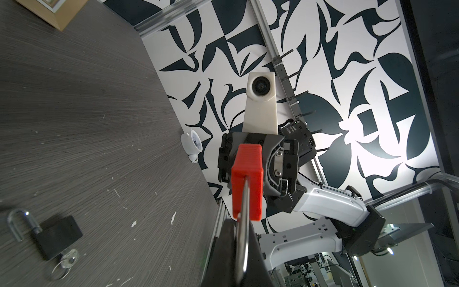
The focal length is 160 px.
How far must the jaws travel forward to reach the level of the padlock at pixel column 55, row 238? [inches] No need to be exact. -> About 2 inches, forward only.
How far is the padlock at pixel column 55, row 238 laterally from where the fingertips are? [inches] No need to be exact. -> 8 inches left, roughly.
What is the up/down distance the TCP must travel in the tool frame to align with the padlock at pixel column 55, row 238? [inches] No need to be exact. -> Around 3 inches down, I think.
